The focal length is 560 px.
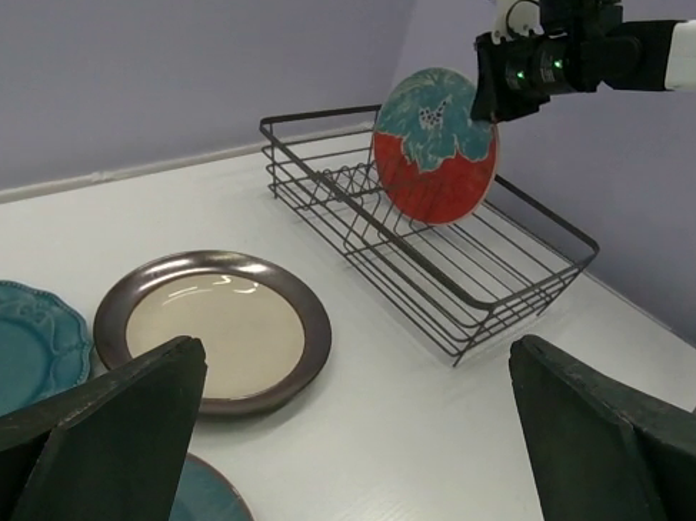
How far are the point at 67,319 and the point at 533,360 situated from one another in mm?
501

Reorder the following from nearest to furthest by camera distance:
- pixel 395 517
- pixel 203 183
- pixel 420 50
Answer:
pixel 395 517 → pixel 203 183 → pixel 420 50

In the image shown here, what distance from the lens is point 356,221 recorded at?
763mm

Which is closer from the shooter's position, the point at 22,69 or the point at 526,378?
the point at 526,378

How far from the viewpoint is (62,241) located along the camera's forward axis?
2.086 ft

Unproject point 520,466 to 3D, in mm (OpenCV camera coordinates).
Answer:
(167, 199, 523)

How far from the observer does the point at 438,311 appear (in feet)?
2.216

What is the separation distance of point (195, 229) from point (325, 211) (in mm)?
186

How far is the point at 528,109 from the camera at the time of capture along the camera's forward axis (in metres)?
0.632

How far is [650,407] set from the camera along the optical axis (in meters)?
0.089

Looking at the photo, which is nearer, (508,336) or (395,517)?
(395,517)

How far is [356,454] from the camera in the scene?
49.6 centimetres

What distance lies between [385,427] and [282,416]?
9.8 cm

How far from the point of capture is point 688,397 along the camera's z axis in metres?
0.650

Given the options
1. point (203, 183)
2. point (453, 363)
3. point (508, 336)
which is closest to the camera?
point (453, 363)

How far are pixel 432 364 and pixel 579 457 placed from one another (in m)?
0.514

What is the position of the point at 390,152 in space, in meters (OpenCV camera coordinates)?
(0.064, -0.158, 0.823)

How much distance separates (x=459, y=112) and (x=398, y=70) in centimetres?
37.3

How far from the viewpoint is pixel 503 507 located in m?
0.483

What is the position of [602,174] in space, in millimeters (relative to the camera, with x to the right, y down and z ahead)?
(380, -128, 818)

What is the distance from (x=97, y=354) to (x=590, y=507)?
0.479 m

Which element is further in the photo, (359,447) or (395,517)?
(359,447)

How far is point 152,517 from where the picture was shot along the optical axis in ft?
0.382
